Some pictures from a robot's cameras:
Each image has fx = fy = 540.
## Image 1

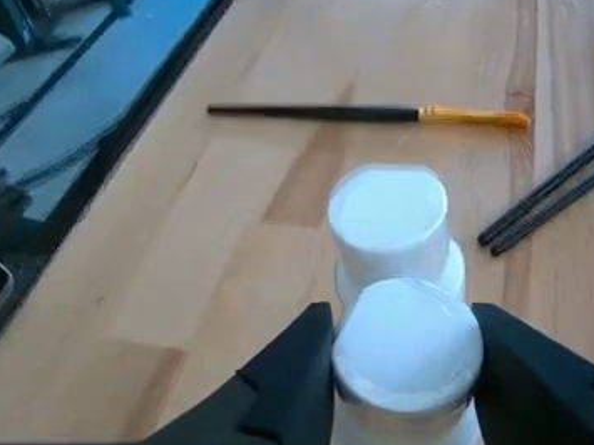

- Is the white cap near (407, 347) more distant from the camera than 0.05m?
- yep
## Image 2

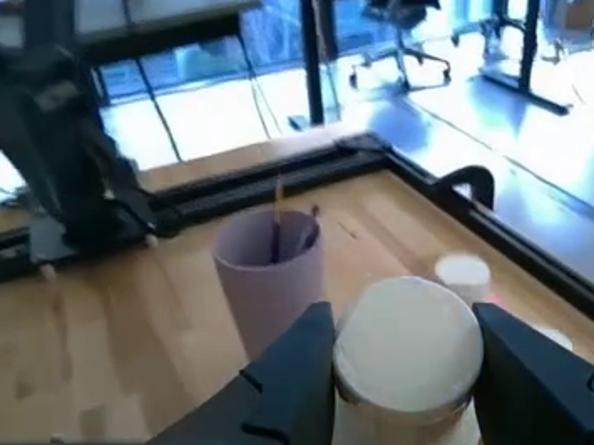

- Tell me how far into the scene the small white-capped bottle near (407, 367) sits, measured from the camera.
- 0.088m
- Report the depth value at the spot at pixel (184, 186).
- 0.693m
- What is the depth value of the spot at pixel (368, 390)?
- 0.086m
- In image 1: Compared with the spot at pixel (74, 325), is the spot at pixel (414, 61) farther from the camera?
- yep
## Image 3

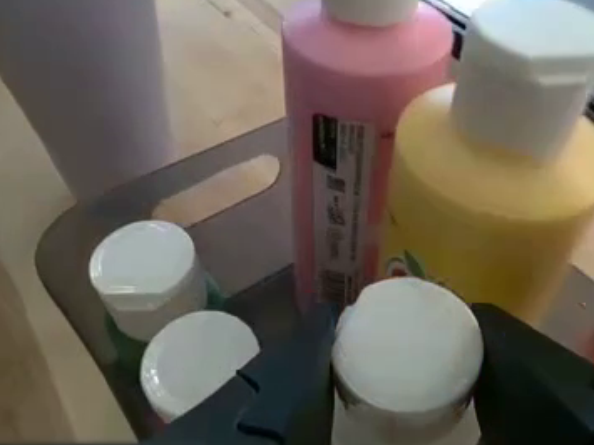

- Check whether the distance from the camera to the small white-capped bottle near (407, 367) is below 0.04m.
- nope
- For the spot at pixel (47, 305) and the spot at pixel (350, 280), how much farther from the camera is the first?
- 0.062m
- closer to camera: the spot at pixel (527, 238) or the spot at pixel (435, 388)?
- the spot at pixel (435, 388)
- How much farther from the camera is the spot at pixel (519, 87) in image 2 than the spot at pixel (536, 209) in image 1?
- 2.935m
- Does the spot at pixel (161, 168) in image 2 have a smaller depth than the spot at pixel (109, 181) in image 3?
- nope
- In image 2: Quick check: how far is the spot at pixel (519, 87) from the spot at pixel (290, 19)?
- 1.524m
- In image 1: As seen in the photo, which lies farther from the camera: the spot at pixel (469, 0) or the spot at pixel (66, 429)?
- the spot at pixel (469, 0)
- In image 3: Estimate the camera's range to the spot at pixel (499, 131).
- 0.103m
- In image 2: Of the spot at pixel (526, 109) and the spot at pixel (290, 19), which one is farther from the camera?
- the spot at pixel (290, 19)
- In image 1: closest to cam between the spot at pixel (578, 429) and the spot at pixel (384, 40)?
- the spot at pixel (578, 429)
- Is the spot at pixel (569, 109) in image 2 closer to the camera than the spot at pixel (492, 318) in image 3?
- nope
